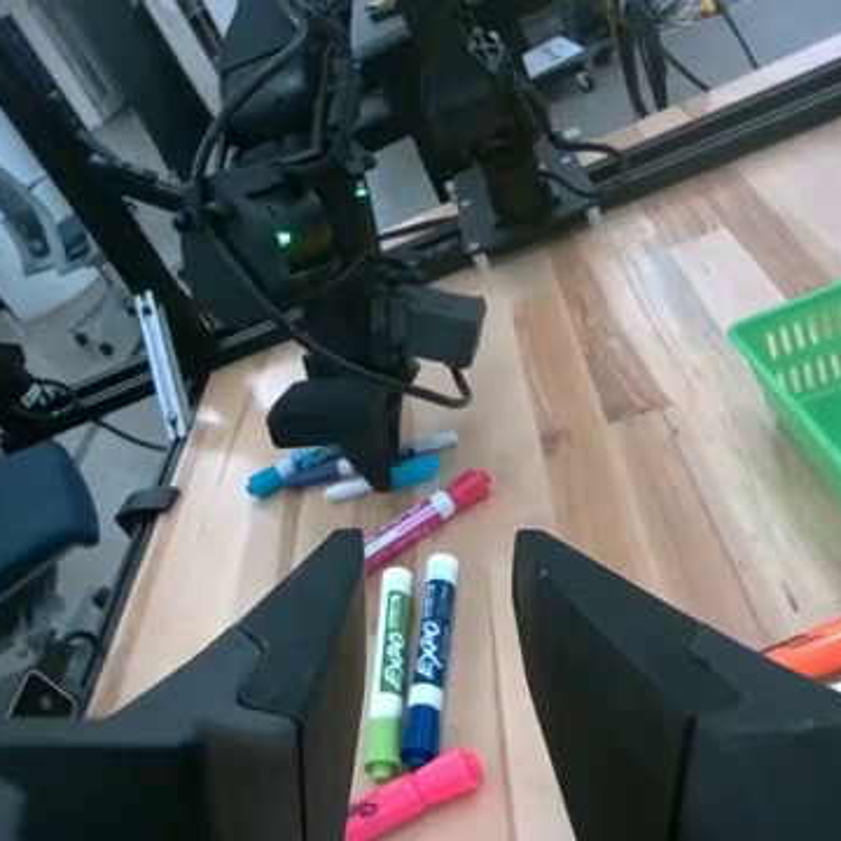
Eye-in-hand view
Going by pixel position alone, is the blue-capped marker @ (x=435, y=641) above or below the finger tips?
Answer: Below
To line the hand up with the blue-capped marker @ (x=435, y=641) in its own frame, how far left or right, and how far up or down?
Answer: Right: 2.3 cm and down: 18.2 cm
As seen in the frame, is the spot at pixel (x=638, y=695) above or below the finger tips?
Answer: Below
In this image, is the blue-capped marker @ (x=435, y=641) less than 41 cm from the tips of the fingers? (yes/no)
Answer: Yes
